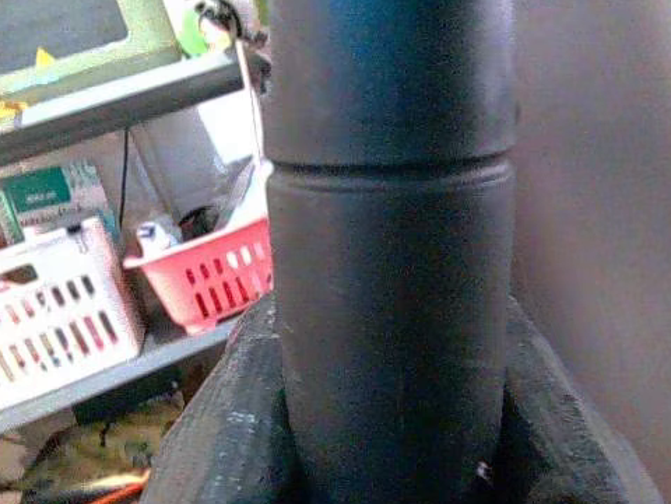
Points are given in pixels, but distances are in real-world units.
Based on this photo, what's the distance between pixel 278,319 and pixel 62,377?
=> 0.807 m.
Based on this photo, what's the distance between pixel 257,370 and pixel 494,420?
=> 0.027 m.
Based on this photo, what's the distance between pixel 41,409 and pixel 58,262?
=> 0.202 m.
